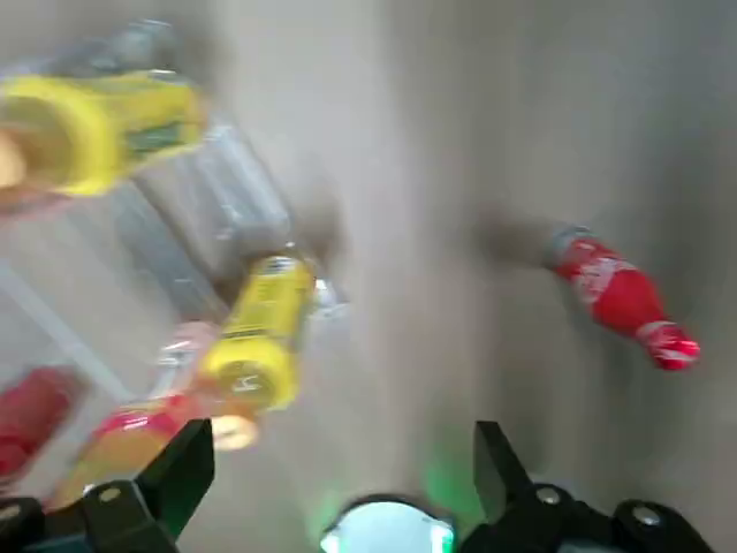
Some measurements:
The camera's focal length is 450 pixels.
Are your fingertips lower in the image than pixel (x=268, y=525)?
no
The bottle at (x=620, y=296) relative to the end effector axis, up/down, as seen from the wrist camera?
up by 1.8 cm
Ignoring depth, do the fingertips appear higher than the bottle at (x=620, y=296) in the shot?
no
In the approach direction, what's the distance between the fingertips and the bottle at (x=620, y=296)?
about 18.1 cm
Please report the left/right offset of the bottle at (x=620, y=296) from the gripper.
right by 19.1 cm
